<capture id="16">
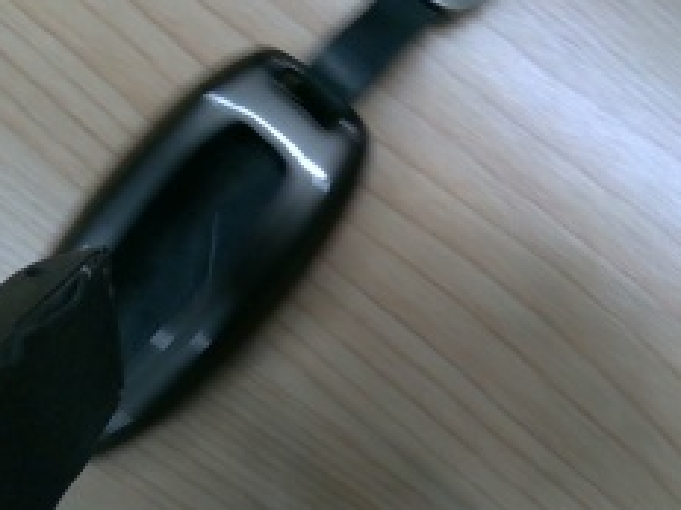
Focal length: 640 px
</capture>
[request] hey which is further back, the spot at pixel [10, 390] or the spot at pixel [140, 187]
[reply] The spot at pixel [140, 187].
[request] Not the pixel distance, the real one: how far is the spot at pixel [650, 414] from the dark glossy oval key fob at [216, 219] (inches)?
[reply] 3.7 in.
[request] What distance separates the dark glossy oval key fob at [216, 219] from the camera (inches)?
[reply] 4.7 in.
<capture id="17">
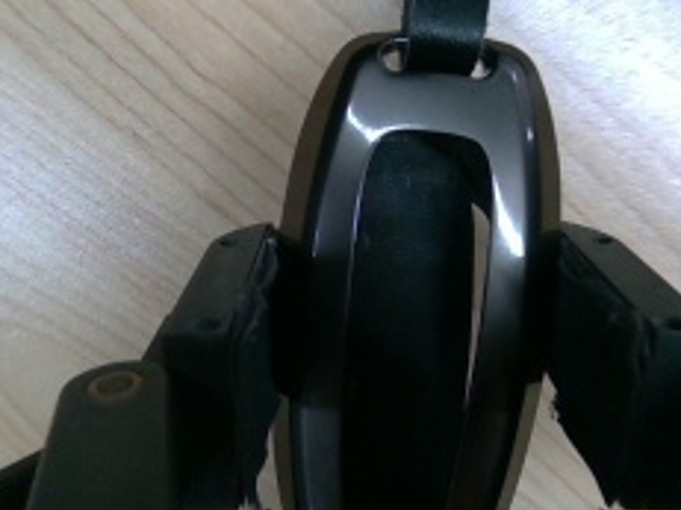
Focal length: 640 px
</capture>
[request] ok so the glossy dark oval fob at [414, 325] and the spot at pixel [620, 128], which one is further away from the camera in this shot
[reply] The spot at pixel [620, 128].
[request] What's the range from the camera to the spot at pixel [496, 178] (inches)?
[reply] 3.4 in.
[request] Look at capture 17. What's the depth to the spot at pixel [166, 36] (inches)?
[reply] 5.0 in.
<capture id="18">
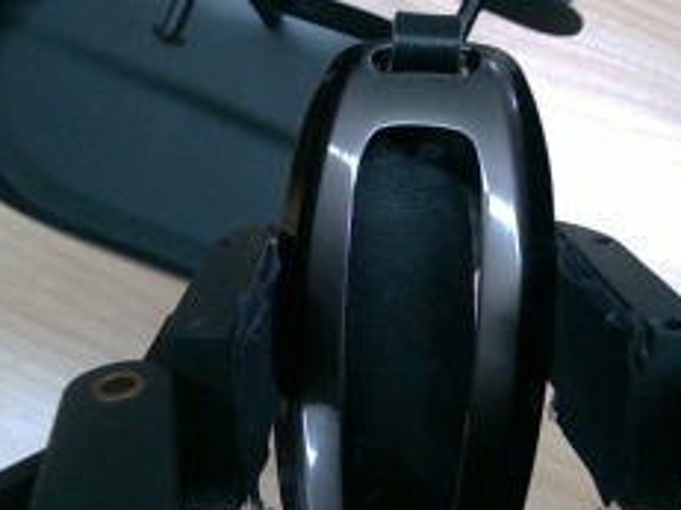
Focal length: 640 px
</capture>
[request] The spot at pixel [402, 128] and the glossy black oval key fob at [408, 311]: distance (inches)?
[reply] 1.0 in.
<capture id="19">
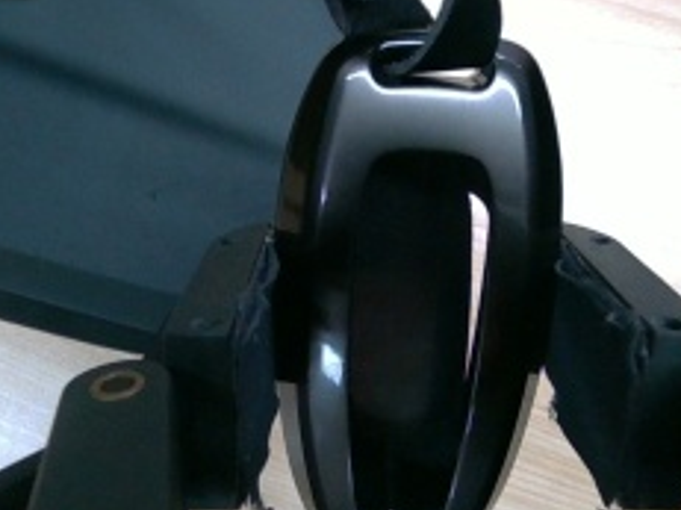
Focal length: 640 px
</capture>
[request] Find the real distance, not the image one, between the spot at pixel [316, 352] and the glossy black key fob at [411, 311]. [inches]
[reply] 0.6 in.
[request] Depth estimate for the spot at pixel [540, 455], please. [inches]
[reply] 9.7 in.
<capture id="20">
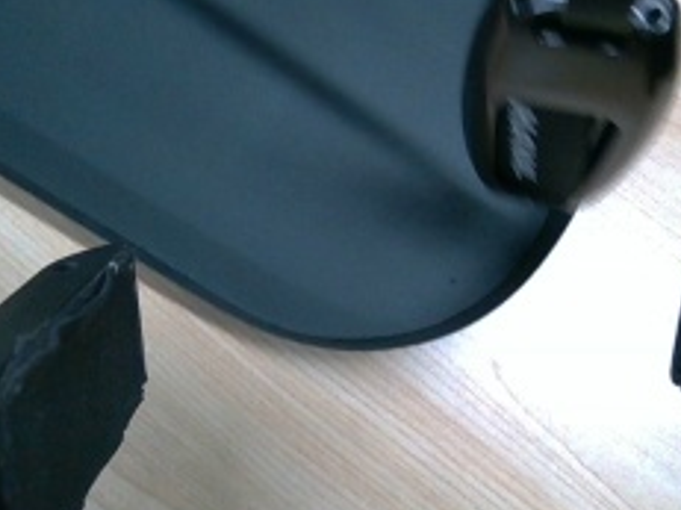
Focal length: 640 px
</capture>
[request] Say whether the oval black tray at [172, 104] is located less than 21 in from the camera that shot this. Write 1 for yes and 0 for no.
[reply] 1
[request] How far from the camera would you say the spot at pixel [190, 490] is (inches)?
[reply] 8.3 in.
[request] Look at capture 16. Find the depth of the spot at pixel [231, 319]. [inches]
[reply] 4.7 in.
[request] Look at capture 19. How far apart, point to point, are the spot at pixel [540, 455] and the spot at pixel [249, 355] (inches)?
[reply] 7.9 in.
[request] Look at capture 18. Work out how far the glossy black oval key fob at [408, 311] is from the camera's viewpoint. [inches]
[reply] 3.6 in.
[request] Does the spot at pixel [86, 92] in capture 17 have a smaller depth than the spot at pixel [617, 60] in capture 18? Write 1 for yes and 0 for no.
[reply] 1
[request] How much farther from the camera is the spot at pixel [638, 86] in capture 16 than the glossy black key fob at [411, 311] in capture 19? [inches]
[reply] 1.2 in.
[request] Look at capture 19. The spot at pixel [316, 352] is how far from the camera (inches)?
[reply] 3.6 in.
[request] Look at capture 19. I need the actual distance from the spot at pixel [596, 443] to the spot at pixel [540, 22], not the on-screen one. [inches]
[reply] 7.6 in.
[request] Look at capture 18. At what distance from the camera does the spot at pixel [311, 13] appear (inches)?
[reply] 13.2 in.
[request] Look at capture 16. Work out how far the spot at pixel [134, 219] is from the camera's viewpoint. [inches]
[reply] 4.8 in.
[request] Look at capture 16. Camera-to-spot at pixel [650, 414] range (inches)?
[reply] 5.0 in.
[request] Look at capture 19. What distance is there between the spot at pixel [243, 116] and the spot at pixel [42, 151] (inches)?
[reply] 2.9 in.
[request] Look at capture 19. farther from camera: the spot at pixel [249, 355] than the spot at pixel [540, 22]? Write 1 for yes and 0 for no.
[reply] 0
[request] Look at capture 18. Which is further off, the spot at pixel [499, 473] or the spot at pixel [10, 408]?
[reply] The spot at pixel [10, 408].
